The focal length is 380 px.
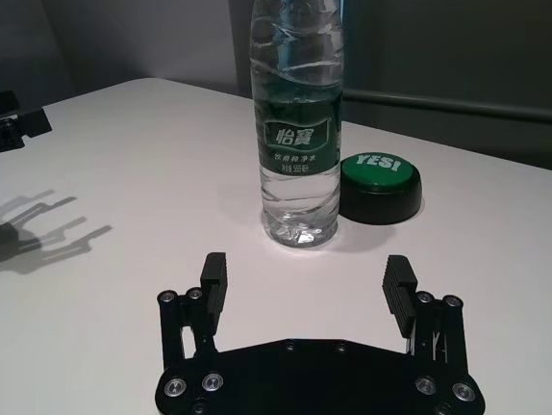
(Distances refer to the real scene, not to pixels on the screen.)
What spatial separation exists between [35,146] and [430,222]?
21.08 inches

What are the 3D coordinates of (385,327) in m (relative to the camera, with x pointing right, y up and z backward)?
(0.071, -0.078, -0.243)

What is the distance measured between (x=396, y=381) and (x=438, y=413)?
0.039 ft

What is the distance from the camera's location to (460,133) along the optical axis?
0.774m

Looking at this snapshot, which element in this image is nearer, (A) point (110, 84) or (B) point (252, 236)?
(B) point (252, 236)

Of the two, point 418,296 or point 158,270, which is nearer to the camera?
point 418,296

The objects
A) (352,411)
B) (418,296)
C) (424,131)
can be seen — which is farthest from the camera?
(424,131)

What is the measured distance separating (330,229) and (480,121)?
1.908 ft

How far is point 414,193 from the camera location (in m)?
0.333

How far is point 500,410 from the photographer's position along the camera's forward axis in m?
0.193

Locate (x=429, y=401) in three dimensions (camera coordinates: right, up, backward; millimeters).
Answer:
(39, -49, -94)

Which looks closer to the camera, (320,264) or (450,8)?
(320,264)

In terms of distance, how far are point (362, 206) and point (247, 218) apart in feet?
0.346

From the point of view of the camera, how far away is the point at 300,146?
268mm

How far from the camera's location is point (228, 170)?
0.440 metres

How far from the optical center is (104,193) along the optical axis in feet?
1.371

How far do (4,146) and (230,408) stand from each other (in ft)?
0.769

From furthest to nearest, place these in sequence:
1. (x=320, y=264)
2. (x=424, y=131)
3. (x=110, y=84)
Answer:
(x=110, y=84) → (x=424, y=131) → (x=320, y=264)

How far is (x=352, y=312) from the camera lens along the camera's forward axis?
0.838ft

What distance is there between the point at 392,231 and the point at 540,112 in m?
0.487

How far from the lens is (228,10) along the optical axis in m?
0.629

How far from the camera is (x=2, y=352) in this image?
9.83 inches

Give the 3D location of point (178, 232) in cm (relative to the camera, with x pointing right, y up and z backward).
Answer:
(-8.9, -2.3, -34.6)
